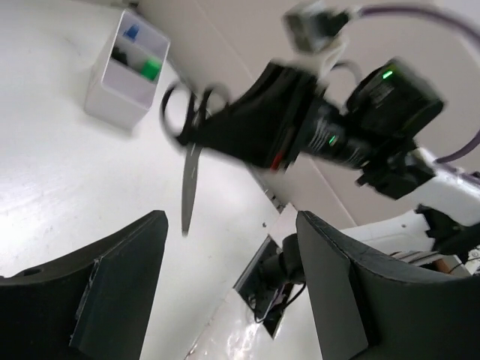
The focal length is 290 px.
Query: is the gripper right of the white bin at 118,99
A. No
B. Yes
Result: B. Yes
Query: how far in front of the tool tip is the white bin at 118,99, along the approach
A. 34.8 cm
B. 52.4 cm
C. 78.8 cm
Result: A. 34.8 cm
